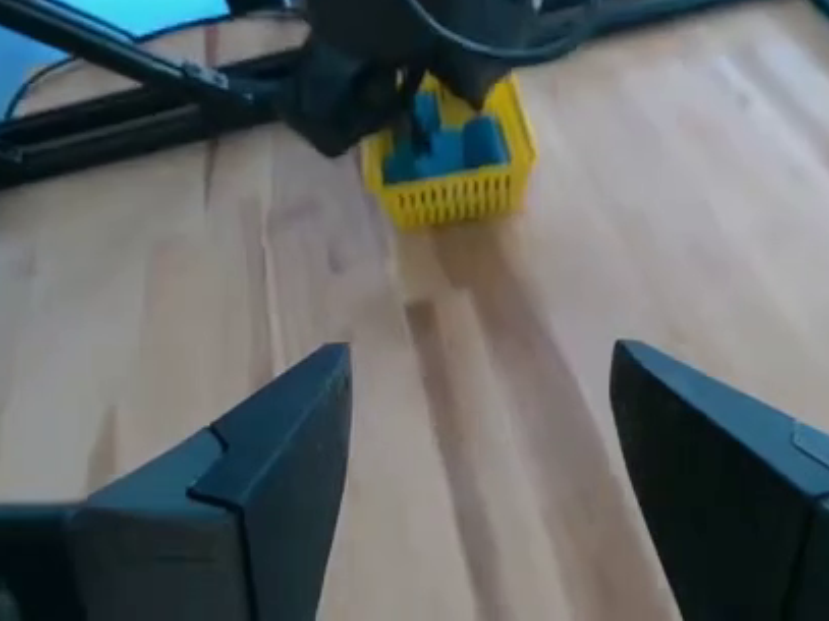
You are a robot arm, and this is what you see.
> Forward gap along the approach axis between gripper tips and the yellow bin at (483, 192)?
343mm or so.
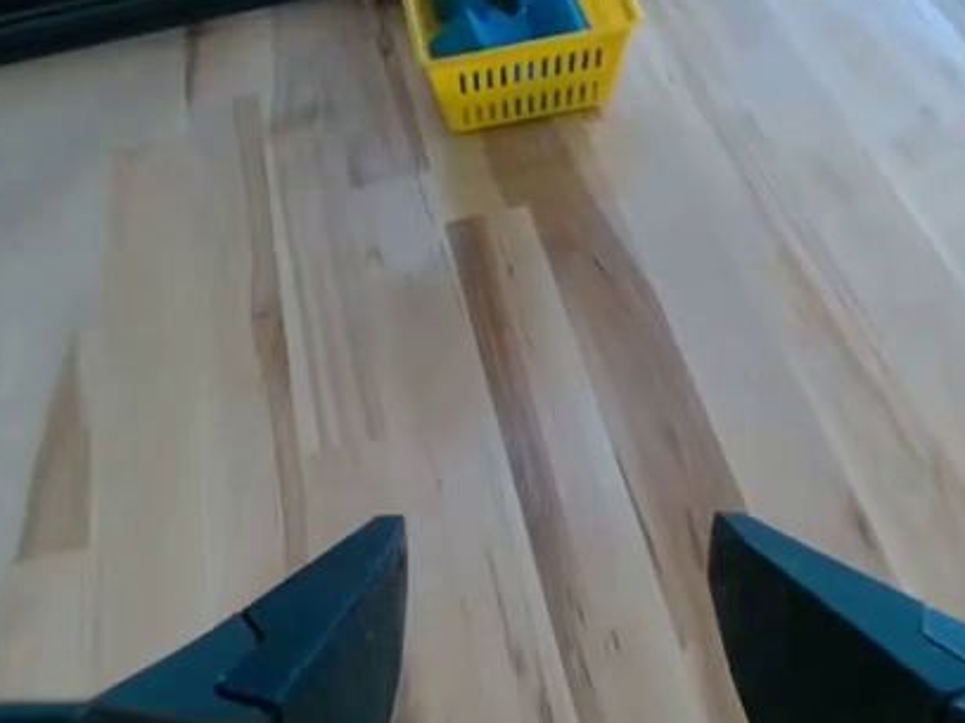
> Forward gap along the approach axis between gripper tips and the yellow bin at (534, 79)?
339mm or so.
